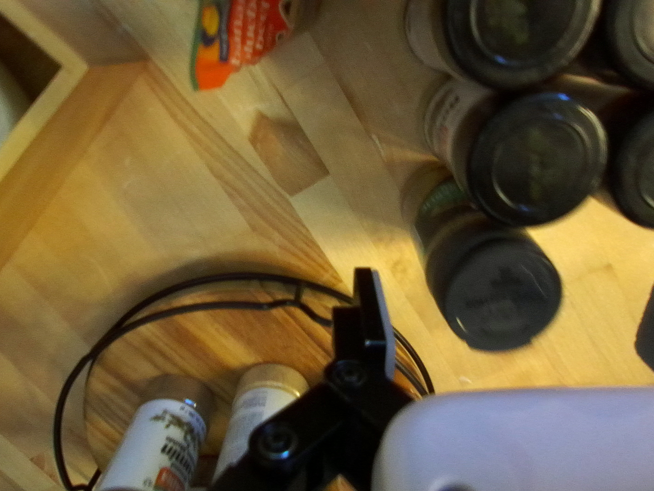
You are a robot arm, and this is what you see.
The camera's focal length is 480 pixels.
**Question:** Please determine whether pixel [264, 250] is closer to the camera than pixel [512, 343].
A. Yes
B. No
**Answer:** B. No

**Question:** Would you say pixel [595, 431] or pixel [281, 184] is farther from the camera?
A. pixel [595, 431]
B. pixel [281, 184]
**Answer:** B. pixel [281, 184]

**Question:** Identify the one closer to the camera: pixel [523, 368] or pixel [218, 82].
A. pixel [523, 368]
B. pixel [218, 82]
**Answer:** B. pixel [218, 82]

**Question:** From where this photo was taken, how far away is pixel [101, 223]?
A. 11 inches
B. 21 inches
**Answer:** A. 11 inches

